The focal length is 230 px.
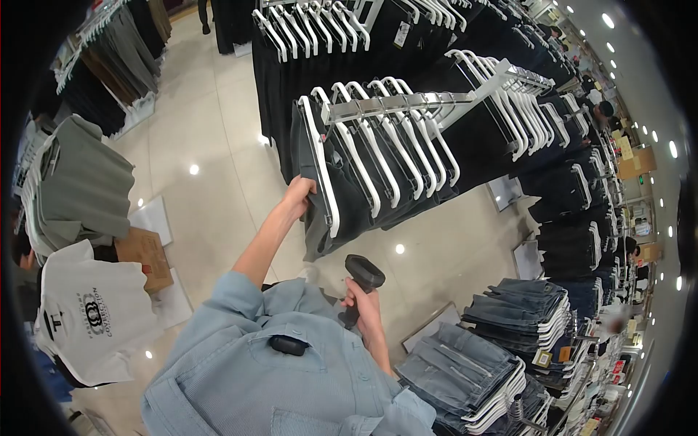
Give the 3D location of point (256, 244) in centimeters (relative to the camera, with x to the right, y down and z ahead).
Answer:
(-19.5, 3.5, 41.6)

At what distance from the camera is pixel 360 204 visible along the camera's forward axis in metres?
0.57

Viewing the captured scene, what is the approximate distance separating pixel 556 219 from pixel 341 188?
2203 millimetres

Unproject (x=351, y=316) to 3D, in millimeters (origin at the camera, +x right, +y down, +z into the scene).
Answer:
(-7, 209, 493)

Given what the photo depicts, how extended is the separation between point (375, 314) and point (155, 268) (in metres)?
1.44

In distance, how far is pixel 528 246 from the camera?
7.011 ft

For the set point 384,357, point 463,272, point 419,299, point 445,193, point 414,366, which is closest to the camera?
point 384,357

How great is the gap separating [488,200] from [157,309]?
130.39 inches

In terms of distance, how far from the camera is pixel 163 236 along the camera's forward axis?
1.26 metres

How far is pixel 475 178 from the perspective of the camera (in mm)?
652

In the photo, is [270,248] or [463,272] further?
[463,272]

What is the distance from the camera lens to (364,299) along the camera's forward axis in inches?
17.95

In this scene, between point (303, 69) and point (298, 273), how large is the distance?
1291 millimetres

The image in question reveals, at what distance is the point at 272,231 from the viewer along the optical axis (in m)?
0.44

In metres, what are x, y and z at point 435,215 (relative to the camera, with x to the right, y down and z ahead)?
(0.753, -0.107, 2.005)

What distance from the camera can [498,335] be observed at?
0.90 m

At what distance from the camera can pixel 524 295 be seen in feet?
3.13

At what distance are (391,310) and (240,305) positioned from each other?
149.4 centimetres

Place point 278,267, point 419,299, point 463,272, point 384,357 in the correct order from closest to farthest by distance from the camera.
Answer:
point 384,357 → point 278,267 → point 419,299 → point 463,272

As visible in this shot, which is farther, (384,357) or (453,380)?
(453,380)

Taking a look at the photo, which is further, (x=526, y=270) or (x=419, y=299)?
(x=526, y=270)

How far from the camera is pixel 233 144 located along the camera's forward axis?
1.52 m

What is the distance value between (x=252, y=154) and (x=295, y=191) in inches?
54.14
